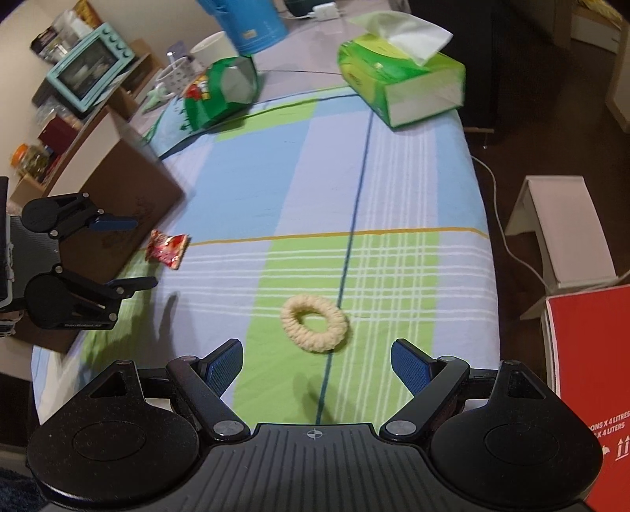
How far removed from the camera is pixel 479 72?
2.484 feet

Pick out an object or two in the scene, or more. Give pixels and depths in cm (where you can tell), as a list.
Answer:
- cream scrunchie (315,323): 22.6 cm
- green tissue box (401,86): 22.5 cm
- brown box (117,184): 27.3 cm
- green snack bag (221,91): 32.6 cm
- red snack packet (167,247): 30.5 cm
- red carton (591,378)

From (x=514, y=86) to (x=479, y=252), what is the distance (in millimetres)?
1670

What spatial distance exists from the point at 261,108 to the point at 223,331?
0.311 meters

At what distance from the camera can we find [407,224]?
23.1 cm

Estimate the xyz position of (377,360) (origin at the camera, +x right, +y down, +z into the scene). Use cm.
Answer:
(4.5, 6.2, 20.0)

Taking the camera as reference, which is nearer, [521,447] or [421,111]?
[521,447]

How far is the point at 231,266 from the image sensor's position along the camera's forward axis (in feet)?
0.905

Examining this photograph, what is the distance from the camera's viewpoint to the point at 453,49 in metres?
0.706

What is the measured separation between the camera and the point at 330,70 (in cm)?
36.5

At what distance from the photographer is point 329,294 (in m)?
0.232

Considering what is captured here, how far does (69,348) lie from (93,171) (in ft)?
0.960

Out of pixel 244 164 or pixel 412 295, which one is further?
pixel 244 164

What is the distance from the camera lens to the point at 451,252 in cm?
21.0

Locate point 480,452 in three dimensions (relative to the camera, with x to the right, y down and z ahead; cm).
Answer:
(3.2, 3.5, 4.2)

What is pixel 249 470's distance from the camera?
42 millimetres

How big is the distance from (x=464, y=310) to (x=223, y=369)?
0.166 m

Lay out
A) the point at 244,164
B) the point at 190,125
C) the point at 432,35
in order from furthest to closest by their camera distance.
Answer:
the point at 190,125, the point at 244,164, the point at 432,35
